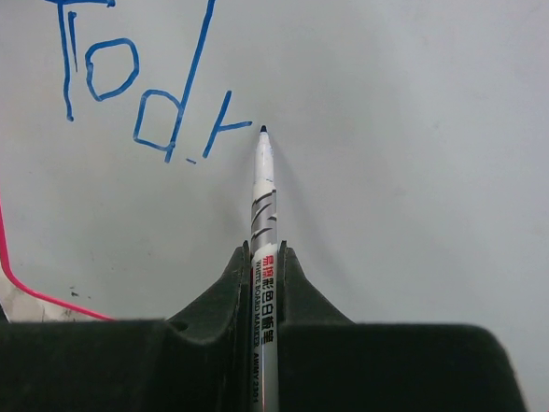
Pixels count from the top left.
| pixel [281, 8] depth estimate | 137 mm. |
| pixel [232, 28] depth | 146 mm. |
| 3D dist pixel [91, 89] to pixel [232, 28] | 77 mm. |
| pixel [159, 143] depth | 186 mm. |
